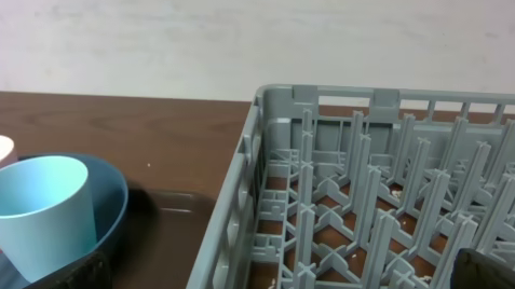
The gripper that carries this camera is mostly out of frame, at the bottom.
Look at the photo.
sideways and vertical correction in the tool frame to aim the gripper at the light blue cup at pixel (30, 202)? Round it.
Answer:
left 20 cm; down 8 cm
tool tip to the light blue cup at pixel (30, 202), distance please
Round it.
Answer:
27 cm
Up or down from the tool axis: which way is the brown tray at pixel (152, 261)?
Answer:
down
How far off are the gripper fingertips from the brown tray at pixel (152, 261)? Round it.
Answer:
25 cm
